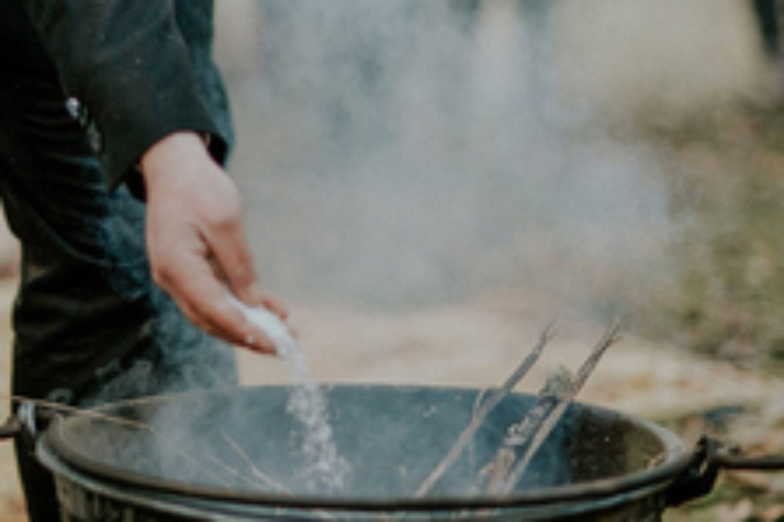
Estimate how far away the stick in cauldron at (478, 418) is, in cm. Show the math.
Edges: (550, 324), (415, 493)
True size ≈ 26.8 cm
Size in pixels = √((550 - 415)² + (493 - 324)²) = 216 px
Focal length ≈ 1610 px
Depth = focal length × true size / size in pixels = 1610 × 26.8 / 216 = 199.8 cm
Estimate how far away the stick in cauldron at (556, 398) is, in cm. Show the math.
Edges: (613, 324), (500, 493)
True size ≈ 24.7 cm
Size in pixels = √((613 - 500)² + (493 - 324)²) = 203 px
Depth = focal length × true size / size in pixels = 1610 × 24.7 / 203 = 195.9 cm
